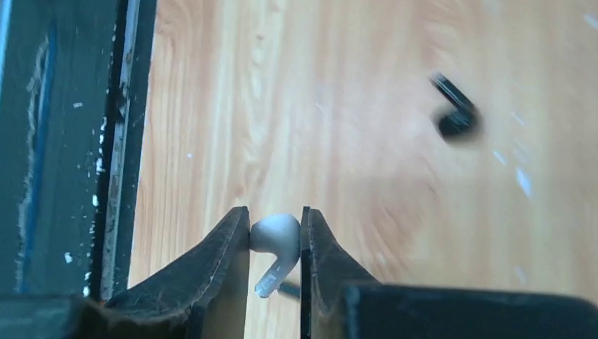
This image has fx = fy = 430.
From the camera's viewpoint, the farther of the spot at pixel (440, 36) and the white earbud at (276, 236) is the spot at pixel (440, 36).
The z-distance from the camera to the spot at pixel (339, 203) is 21.0 centimetres.
The spot at pixel (214, 143) appears at a camera distance of 24.5 centimetres.
The photo places the spot at pixel (7, 260) at a depth of 30.2 centimetres.
Of the two, the spot at pixel (340, 177) and the spot at pixel (152, 257), the one nearest the camera is the spot at pixel (340, 177).
The z-distance from the camera to the spot at pixel (447, 188) is 19.1 centimetres.
